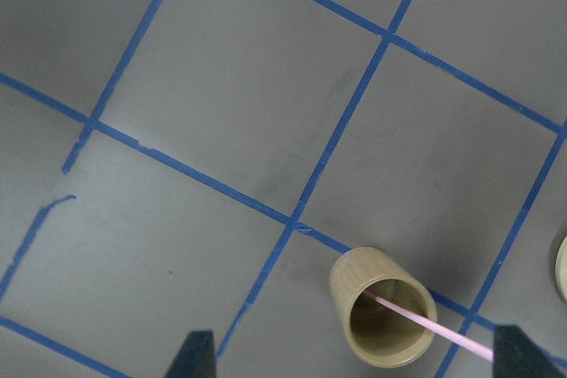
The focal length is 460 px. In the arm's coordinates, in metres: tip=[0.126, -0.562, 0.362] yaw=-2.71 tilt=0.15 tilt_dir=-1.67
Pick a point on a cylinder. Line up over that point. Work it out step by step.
Cylinder: at (381, 337)
Where the gripper would land: (306, 234)
Offset right in the picture ≈ 0.070 m
Offset up in the picture ≈ -0.095 m
Picture right, in the arm's axes = (cos(yaw), sin(yaw)) = (cos(-2.71), sin(-2.71)) = (-0.908, -0.418)
Picture up, in the arm's axes = (-sin(yaw), cos(yaw)) = (0.418, -0.908)
Move = offset right * picture right + offset up * picture up = 0.070 * (-0.908, -0.418) + (-0.095) * (0.418, -0.908) = (-0.103, 0.057) m
New position = tip + move = (0.126, -0.562) + (-0.103, 0.057) = (0.023, -0.505) m
Distance to move = sqrt((-0.103)^2 + 0.057^2) = 0.118 m
Lined up before moving (within 0.02 m)? 0.118 >= 0.02, so no
